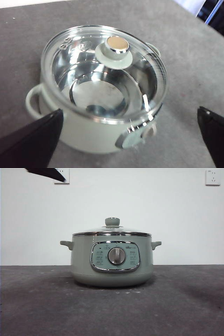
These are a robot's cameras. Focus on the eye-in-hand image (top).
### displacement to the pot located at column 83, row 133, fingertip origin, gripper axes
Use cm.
left: 7.6 centimetres; down: 13.5 centimetres; forward: 15.9 centimetres

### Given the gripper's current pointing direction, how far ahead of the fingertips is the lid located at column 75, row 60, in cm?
29.5 centimetres

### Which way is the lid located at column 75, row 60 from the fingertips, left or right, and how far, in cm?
left: 11.8 centimetres

